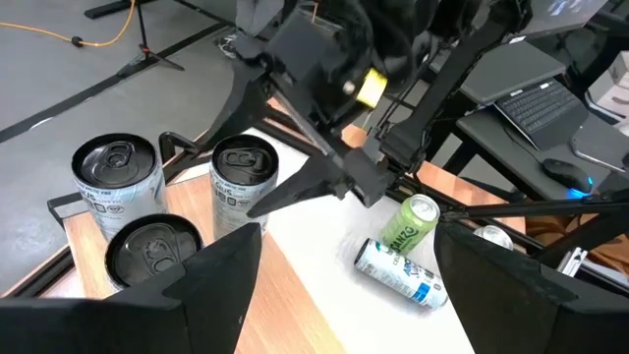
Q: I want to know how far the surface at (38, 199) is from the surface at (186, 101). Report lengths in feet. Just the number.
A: 3.1
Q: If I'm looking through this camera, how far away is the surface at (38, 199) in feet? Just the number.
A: 4.6
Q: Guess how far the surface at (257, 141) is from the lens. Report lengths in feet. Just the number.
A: 0.9
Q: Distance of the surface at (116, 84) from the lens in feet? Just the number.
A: 6.5
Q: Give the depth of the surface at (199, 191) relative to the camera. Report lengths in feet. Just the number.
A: 1.4
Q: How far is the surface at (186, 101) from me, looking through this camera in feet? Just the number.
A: 6.7
